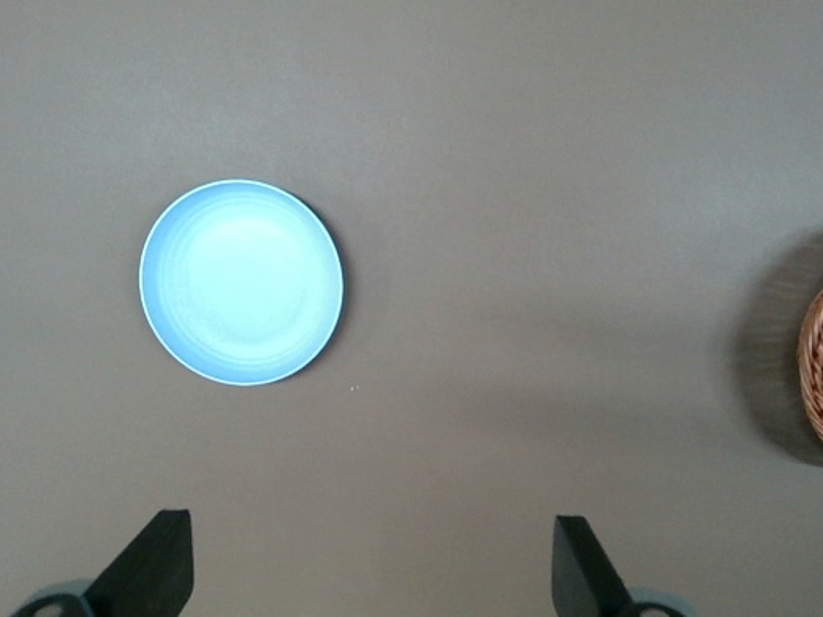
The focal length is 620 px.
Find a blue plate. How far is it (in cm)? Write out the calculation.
Location: (239, 264)
Endpoints: (241, 181), (241, 385)
Size in pixels = 385 - 181 = 204 px
Actual size: about 19.8 cm
Depth = focal length * actual size / size in pixels = 620 * 19.8 / 204 = 60.2 cm
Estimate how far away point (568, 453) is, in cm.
63.1
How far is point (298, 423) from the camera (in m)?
0.636
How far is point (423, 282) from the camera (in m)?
0.608
